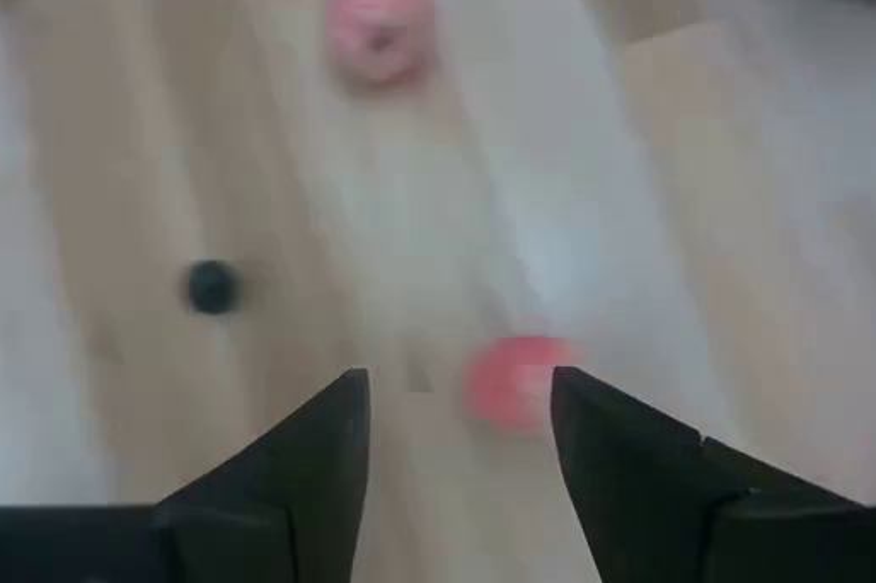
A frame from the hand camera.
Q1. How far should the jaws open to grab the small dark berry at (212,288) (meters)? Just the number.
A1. 0.015

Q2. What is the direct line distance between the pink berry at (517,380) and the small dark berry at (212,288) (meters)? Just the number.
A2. 0.085

